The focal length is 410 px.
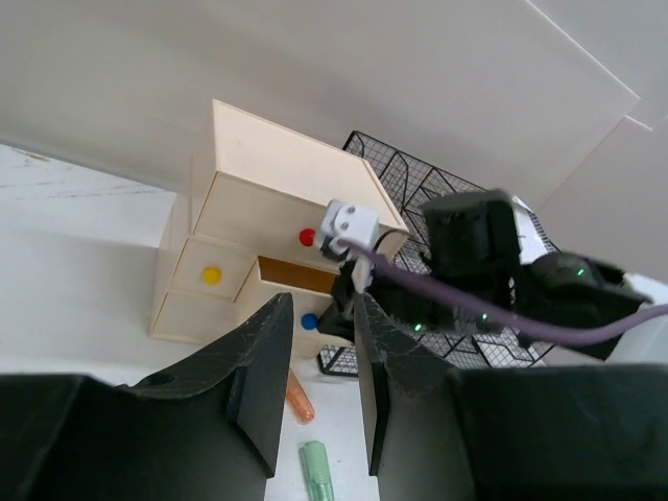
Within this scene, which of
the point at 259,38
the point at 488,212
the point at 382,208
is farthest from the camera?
the point at 259,38

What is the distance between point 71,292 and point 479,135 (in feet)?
2.51

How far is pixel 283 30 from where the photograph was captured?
62.4 cm

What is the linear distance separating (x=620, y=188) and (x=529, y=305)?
2.523 ft

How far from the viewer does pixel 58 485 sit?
31mm

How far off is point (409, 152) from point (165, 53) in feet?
1.54

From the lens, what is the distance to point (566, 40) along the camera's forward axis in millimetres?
750

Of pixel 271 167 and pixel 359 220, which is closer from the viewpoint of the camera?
pixel 359 220

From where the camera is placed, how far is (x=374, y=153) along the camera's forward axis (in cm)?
80.3

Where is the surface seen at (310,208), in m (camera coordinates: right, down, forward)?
(-0.027, -0.049, 0.415)

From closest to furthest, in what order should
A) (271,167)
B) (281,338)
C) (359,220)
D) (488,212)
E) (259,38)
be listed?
(281,338)
(488,212)
(359,220)
(271,167)
(259,38)

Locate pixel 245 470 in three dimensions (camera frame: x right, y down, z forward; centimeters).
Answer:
(-1.7, 4.0, 7.5)

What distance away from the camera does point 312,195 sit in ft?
1.38

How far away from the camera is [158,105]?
648mm

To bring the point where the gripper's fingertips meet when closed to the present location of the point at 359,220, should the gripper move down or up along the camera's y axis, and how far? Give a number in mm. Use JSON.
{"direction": "up", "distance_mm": 46}

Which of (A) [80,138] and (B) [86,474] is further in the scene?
(A) [80,138]

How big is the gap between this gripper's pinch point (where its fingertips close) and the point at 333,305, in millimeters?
284

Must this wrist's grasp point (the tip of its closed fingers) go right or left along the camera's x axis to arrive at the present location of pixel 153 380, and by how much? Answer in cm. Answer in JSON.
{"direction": "left", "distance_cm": 2.7}

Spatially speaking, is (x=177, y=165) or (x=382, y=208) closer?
(x=382, y=208)

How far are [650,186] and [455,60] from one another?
1.610 feet

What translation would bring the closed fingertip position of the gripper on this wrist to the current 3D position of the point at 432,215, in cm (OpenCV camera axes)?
(8.1, -4.8, 17.1)

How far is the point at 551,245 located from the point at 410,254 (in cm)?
27.4

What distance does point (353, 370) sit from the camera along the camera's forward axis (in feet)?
2.00

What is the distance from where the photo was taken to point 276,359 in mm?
106

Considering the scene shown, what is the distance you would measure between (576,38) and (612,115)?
23.0cm

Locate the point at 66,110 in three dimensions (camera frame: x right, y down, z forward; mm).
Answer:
(-415, -224, 619)

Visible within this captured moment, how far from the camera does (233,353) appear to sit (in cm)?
8.9
